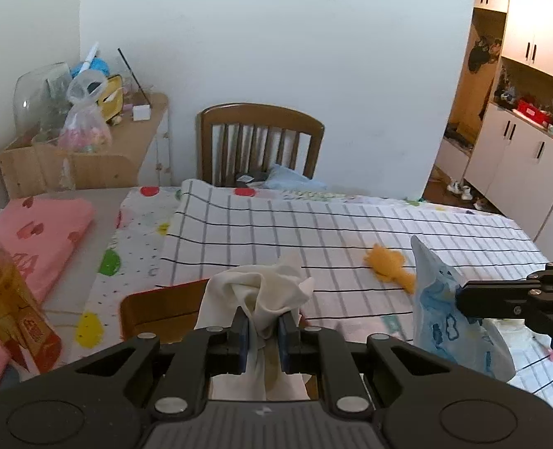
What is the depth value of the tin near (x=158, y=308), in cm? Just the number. 32.4
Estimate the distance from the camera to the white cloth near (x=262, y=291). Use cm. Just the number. 13.7
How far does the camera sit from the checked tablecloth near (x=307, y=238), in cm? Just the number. 52.2
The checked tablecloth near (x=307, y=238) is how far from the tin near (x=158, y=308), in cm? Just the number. 28.1
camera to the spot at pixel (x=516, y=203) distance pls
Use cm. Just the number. 195.7
